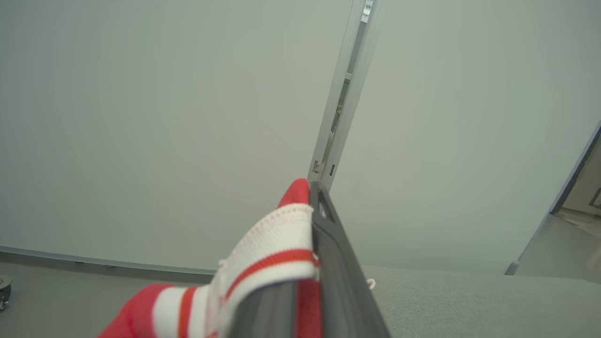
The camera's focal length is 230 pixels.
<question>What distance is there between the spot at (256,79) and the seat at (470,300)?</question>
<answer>69.6 cm.</answer>
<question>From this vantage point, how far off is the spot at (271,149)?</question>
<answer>65.9 cm.</answer>
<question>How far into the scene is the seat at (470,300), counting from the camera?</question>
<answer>46.4 cm.</answer>
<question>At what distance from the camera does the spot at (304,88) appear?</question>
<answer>62.0 cm.</answer>
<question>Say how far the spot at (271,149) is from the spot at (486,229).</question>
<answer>90.7 cm.</answer>
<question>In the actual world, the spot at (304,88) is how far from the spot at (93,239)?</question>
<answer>74.4 cm.</answer>
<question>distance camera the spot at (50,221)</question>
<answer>61.4 cm.</answer>
